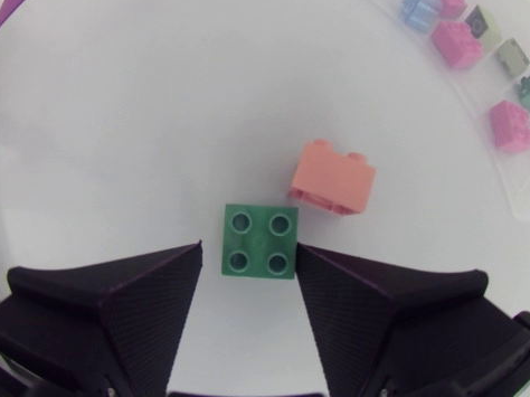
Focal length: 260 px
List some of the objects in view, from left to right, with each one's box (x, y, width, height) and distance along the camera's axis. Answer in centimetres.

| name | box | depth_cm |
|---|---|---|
| green toy brick | [221, 205, 76, 75] | 10.3 |
| bright pink toy brick | [290, 140, 86, 76] | 9.5 |

